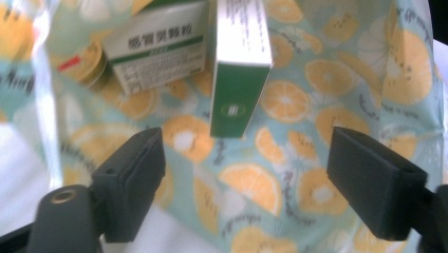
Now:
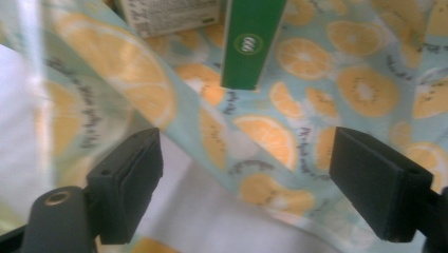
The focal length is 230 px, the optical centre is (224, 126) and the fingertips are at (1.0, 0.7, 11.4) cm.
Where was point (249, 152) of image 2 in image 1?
[239, 207]
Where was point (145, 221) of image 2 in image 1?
out of view
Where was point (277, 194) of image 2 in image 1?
[265, 246]
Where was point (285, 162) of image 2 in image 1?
[272, 208]
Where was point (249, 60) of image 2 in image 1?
[235, 119]
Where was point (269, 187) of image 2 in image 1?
[258, 239]
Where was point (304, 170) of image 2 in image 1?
[289, 213]
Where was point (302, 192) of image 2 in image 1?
[287, 240]
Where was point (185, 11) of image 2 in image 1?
[173, 67]
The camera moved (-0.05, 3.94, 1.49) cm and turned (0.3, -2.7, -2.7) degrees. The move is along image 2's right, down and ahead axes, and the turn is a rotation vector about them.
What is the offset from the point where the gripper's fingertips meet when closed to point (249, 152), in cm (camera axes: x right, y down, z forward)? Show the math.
Match in image 1: (239, 207)
Lens distortion: small
Corrected for the turn = (239, 207) rotated by (-0.3, 2.7, 2.7) degrees = (246, 210)
Parallax in y = 210 - 152 = 58 px
Pixels from centre = 210 - 126 = 84 px
Depth = (focal length * move down - pixels from centre * move ahead) / parallax = (230 * 3.94 - 84 * 1.49) / 58 = (906.2 - 125.16) / 58 = 781.04 / 58 = 13.5 cm
Right of the camera = (x - centre x) * depth / focal length = (249 - 224) * 13.5 / 230 = 1.5 cm
Down from the camera = (y - centre y) * depth / focal length = (152 - 126) * 13.5 / 230 = 1.5 cm
From the fingertips = (right, down, depth) - fingertips = (1.5, 1.5, 13.5) - (1.0, 0.7, 11.4) = (0.5, 0.8, 2.1) cm
Is that point where the fingertips would close? no
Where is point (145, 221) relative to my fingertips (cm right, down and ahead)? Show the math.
Match in image 1: out of view, so can't triangulate
Depth by eye ≈ 12.9 cm
Right of the camera = (x - centre x) * depth / focal length = (145 - 224) * 12.9 / 230 = -4.4 cm
Down from the camera = (y - centre y) * depth / focal length = (221 - 126) * 12.9 / 230 = 5.3 cm
From the fingertips = (right, down, depth) - fingertips = (-4.4, 5.3, 12.9) - (1.0, 0.7, 11.4) = (-5.4, 4.6, 1.5) cm
Is that point where the fingertips would close? no
